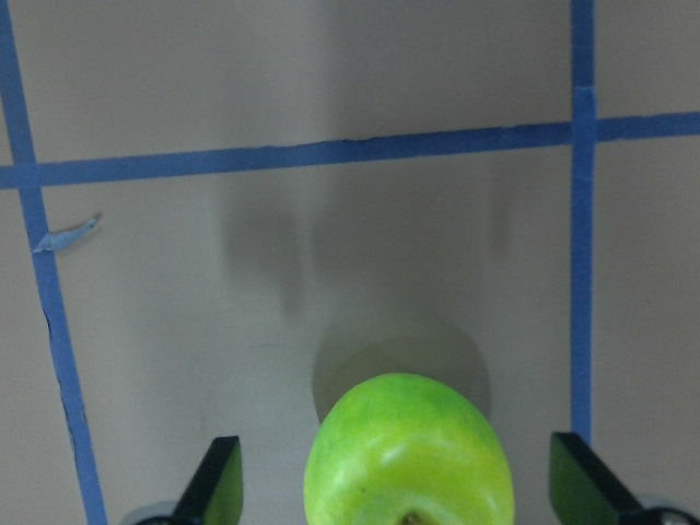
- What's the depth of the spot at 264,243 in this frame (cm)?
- 22.3 centimetres.
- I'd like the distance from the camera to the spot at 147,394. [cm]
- 23.6 centimetres, roughly.
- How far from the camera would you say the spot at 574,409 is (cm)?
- Around 24.1 centimetres.
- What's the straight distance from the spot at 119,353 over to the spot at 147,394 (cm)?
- Best guess: 2.3 centimetres.
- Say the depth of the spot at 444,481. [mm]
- I'd say 184 millimetres.
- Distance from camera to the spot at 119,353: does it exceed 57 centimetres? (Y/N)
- N
